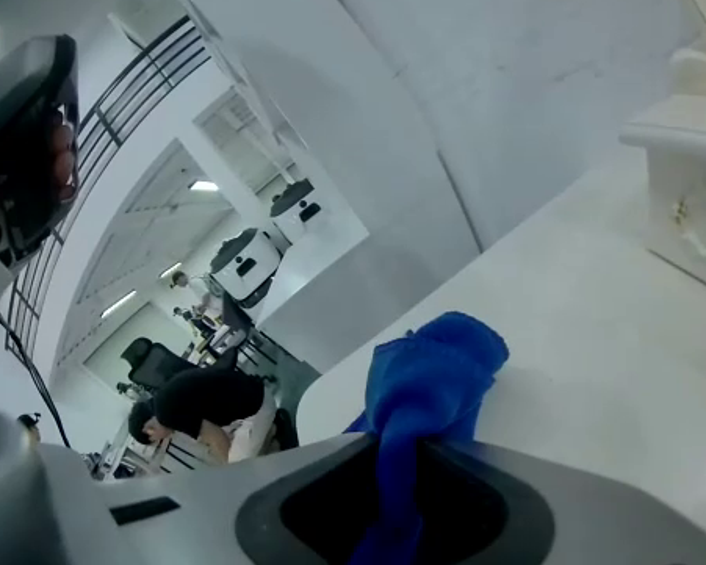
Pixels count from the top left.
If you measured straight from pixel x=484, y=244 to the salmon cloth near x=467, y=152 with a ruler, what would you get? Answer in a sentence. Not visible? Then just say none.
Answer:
none
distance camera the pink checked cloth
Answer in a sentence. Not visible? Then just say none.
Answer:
none
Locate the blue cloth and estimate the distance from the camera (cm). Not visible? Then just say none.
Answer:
x=423, y=395, 8.8 cm
